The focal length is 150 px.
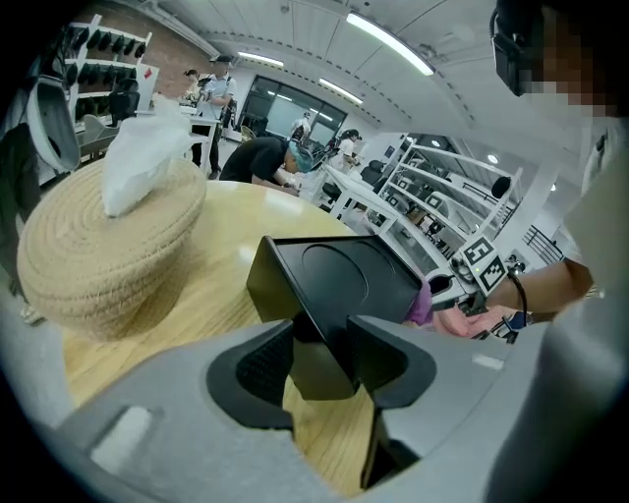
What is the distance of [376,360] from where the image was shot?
0.069 metres

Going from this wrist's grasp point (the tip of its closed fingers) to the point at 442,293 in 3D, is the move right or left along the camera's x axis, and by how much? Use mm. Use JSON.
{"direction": "right", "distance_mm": 225}

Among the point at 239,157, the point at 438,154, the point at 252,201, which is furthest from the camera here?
the point at 438,154

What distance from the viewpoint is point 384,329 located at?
2.99 inches

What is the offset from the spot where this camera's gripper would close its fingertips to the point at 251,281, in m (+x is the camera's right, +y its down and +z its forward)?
(-0.084, -0.016, 0.049)

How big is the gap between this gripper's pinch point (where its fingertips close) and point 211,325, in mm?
112

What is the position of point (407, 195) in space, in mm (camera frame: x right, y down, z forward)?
(1514, -908, 2215)

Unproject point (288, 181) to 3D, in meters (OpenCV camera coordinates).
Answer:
(-0.295, -0.676, 1.399)

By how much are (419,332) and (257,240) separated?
236 mm

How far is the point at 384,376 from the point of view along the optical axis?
0.063 meters

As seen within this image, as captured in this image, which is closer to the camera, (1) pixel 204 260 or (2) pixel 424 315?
(1) pixel 204 260

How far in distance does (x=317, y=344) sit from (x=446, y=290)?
0.274 meters

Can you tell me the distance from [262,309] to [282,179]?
4.748 ft

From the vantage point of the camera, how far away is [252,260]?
0.199m

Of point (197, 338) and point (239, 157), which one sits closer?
point (197, 338)

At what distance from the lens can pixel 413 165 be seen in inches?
92.81

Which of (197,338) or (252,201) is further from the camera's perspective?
(252,201)

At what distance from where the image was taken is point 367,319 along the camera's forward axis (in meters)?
0.088

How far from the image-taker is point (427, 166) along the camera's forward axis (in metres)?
2.048

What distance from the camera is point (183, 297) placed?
11.5 cm

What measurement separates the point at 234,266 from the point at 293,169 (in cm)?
119.8

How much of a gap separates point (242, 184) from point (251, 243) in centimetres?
22.4

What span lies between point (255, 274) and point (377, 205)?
3.986 feet

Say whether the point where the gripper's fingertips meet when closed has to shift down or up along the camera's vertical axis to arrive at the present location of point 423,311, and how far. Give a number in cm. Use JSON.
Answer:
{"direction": "down", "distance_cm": 6.2}

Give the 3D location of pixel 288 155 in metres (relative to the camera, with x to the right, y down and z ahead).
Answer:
(-0.237, -0.751, 1.073)

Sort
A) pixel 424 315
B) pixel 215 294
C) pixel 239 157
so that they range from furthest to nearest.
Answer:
pixel 239 157 → pixel 424 315 → pixel 215 294

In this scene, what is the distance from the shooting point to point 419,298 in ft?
0.765
